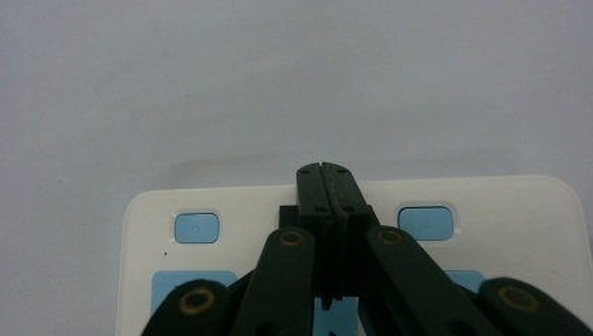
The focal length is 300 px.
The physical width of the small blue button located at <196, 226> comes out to 1 centimetre.
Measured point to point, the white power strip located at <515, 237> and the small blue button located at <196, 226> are 11 centimetres apart.
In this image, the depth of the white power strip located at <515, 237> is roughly 10 centimetres.
